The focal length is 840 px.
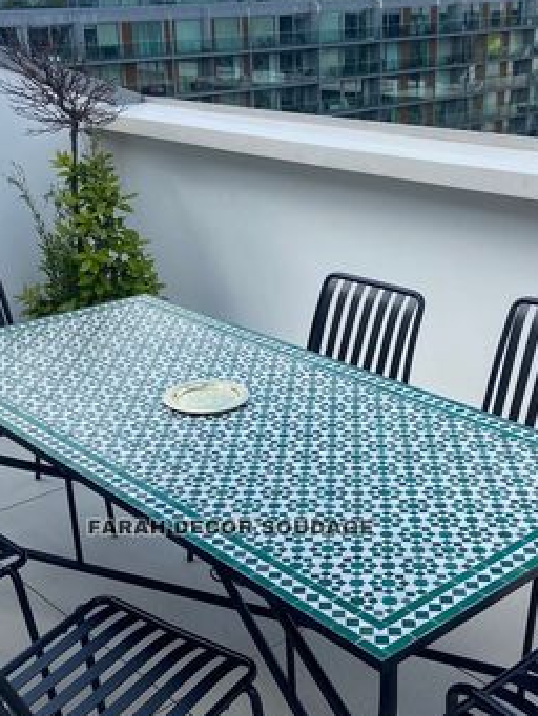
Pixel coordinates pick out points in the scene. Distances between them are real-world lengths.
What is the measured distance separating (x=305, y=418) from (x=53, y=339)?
94cm

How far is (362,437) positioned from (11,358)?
41.8 inches

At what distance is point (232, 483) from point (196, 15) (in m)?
3.93

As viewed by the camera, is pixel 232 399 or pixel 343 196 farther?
pixel 343 196

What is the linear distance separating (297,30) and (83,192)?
179 centimetres

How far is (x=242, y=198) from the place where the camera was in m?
3.77

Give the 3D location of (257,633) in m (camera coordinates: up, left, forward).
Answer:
(-0.54, 0.02, 1.60)

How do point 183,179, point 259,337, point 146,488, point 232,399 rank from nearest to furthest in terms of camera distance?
point 146,488, point 232,399, point 259,337, point 183,179

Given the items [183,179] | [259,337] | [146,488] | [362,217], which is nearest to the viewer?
[146,488]

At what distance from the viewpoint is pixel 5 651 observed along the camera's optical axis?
2220 mm

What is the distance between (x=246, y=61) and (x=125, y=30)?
67 cm

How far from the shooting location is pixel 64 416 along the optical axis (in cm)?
192

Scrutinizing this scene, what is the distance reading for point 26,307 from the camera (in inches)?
153

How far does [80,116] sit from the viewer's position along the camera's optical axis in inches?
143

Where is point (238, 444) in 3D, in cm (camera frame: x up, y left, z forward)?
(-18, 6, 177)

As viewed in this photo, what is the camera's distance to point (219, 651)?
1.52 meters

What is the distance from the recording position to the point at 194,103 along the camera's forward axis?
14.6 feet

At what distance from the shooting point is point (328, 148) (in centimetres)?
320

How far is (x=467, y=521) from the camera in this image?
145 centimetres

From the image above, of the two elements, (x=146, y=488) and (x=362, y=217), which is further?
(x=362, y=217)

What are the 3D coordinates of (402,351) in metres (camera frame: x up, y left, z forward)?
(0.02, -0.39, 2.51)

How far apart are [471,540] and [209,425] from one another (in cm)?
69

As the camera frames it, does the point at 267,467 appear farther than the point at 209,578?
No
